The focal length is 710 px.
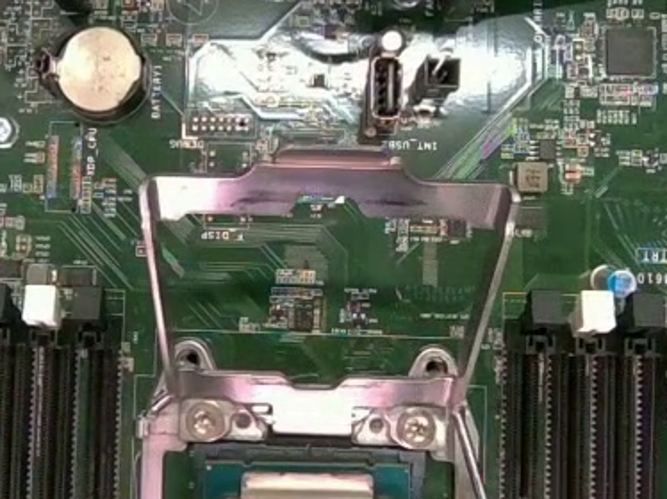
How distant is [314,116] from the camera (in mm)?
165

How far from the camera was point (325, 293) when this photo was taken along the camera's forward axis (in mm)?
163

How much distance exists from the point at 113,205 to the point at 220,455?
0.06 meters

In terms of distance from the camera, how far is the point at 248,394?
6.19 inches

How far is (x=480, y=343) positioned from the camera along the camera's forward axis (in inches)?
6.42

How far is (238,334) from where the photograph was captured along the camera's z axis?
0.16 metres

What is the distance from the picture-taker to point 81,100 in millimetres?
156

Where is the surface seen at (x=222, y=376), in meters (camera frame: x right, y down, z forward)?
(-0.025, 0.029, 0.157)

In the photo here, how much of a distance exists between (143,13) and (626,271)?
0.12 metres

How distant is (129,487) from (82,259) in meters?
0.05

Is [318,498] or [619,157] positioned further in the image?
[619,157]

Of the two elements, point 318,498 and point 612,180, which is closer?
point 318,498

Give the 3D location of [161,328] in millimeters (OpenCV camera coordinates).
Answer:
(-39, 18, 157)

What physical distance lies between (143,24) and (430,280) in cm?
9.1

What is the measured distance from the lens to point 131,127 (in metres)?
0.16

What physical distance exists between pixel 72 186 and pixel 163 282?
32 mm

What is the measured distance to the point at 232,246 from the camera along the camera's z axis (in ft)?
0.53

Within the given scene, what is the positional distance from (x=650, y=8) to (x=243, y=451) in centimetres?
13.9

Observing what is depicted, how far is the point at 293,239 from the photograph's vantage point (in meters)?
0.16

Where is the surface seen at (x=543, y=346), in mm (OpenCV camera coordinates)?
(45, 21, 155)
